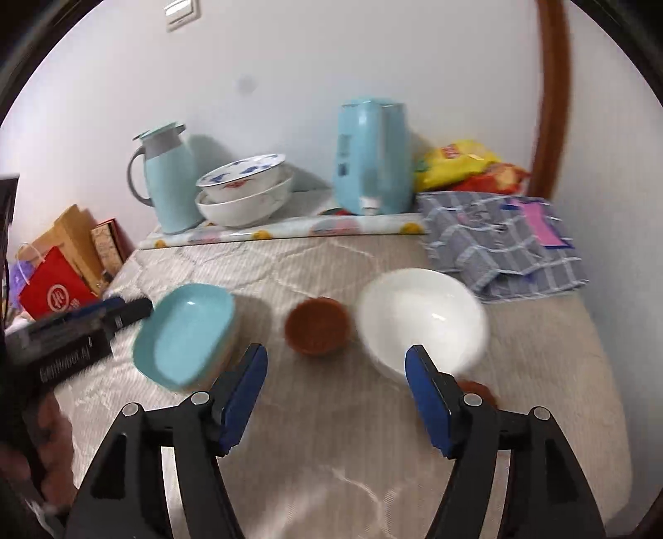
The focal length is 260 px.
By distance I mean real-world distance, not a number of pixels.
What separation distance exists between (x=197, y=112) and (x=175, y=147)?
0.380 feet

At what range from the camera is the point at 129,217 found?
60.8 centimetres

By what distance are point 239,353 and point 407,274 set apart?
0.209 m

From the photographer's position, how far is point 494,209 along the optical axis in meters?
0.330

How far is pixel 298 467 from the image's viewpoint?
0.183 metres

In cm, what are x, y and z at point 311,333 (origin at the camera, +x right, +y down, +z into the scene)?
(-2.8, 5.7, 28.1)

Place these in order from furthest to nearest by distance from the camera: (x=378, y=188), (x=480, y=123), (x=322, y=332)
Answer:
1. (x=480, y=123)
2. (x=378, y=188)
3. (x=322, y=332)

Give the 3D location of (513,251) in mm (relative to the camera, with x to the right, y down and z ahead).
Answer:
(260, -45, 309)

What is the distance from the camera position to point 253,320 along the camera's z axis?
30.7 cm

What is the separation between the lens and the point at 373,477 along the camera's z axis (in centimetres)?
17.3

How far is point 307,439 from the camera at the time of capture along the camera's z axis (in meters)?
0.203

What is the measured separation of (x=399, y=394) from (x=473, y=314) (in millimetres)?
106

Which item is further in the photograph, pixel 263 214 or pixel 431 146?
pixel 431 146

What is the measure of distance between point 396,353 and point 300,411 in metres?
0.109

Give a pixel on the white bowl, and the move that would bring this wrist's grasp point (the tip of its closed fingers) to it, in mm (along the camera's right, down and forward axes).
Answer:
(421, 317), offset (88, 1, 129)

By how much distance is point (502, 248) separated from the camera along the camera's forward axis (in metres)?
0.312

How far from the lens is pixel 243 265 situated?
38.4cm

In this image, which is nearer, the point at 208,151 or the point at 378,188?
the point at 378,188
